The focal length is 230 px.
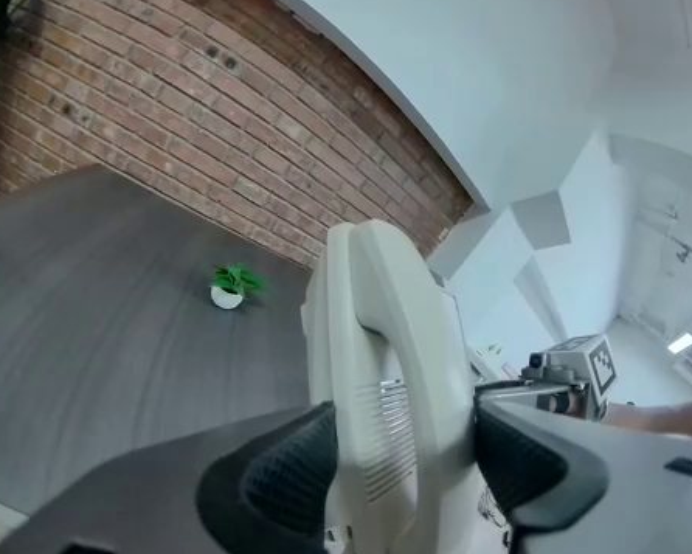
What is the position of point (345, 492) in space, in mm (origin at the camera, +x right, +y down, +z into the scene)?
(-5, 88, 76)

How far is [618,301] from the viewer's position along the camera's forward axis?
246.8 centimetres

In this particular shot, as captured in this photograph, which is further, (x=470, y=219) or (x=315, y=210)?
(x=470, y=219)

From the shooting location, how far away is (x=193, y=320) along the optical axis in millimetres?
392

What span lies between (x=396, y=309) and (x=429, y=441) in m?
0.05

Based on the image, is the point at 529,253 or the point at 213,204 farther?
the point at 529,253

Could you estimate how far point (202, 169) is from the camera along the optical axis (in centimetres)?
68.8

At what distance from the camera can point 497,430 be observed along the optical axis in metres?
0.06

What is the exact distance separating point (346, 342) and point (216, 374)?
1.091ft

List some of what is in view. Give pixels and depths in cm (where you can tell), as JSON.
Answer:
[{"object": "thick handset", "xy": [379, 385], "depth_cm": 9.2}, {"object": "brick wall", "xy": [168, 92]}]

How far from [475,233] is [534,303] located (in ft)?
4.43

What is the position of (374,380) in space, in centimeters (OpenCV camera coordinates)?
(1.1, 4.3, 9.1)

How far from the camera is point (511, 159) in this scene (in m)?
0.77

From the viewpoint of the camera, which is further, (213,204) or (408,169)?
(408,169)

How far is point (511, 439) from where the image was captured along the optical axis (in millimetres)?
50

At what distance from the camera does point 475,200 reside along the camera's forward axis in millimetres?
912

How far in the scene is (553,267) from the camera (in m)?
1.18

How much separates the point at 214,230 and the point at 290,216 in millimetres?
256
